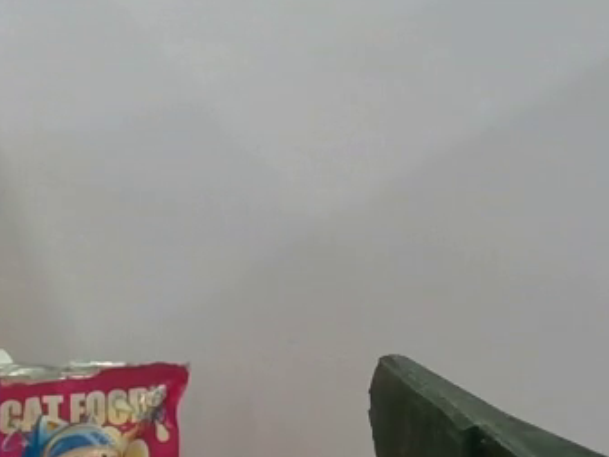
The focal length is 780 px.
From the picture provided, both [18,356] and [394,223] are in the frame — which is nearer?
[394,223]

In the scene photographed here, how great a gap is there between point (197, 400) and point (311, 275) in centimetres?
22.3

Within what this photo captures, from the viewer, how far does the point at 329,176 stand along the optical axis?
2.761ft

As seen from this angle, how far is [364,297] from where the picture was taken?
0.863m

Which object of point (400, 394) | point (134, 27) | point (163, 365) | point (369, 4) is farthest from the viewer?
point (134, 27)

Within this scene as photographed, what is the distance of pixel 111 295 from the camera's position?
3.087 feet

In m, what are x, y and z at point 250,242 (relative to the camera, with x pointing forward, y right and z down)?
(0.881, -0.064, 0.017)

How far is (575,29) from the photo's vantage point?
2.483 ft

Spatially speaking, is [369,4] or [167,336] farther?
[167,336]

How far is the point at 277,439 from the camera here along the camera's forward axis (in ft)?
3.049

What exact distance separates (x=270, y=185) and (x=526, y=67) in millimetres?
276

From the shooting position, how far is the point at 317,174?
845 millimetres

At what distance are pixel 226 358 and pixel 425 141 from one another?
33.9 cm

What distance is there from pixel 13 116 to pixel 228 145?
0.281 m

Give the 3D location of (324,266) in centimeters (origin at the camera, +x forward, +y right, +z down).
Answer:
(86.6, 1.8, 4.2)

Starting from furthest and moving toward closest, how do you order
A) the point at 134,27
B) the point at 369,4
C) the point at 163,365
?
the point at 134,27, the point at 369,4, the point at 163,365

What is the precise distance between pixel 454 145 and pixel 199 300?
33.4cm

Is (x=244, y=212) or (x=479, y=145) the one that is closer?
(x=479, y=145)

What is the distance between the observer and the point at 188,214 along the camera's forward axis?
891 millimetres

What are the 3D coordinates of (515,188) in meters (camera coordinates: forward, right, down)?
(0.800, 0.200, -0.037)

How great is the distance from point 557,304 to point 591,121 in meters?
0.179

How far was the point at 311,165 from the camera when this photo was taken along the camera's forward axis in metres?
0.844

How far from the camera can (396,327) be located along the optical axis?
2.826ft
